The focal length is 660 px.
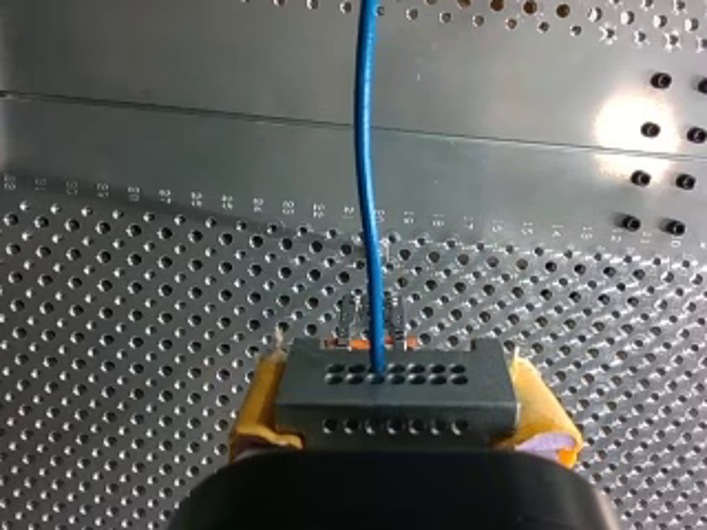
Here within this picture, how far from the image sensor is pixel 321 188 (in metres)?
0.438

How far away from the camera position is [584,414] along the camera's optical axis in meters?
0.476

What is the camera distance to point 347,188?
43.7 centimetres

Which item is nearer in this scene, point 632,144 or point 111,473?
point 632,144

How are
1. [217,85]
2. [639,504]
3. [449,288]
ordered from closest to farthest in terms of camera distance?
[217,85], [449,288], [639,504]

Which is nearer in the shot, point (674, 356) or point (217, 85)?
point (217, 85)

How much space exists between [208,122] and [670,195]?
0.302 metres

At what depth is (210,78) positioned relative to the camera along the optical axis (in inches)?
16.56

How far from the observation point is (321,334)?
466mm

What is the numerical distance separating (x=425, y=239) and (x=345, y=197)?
6.0cm

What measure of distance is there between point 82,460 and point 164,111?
0.871ft

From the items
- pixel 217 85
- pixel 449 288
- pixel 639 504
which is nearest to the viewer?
pixel 217 85

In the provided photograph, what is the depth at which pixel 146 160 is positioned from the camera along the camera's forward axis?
1.432ft

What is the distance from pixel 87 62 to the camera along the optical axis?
0.421m

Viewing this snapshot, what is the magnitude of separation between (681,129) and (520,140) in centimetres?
10.2

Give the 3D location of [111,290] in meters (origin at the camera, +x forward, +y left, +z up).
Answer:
(0.462, 0.164, -0.017)

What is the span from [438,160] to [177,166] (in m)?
0.168

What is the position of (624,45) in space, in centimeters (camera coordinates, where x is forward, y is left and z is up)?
(40.6, -16.6, 13.5)

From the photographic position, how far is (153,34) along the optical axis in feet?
1.361

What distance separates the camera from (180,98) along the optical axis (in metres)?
0.425

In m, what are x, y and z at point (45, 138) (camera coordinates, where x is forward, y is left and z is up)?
(0.435, 0.194, 0.080)

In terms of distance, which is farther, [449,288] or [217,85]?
[449,288]

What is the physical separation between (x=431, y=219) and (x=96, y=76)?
0.746 feet
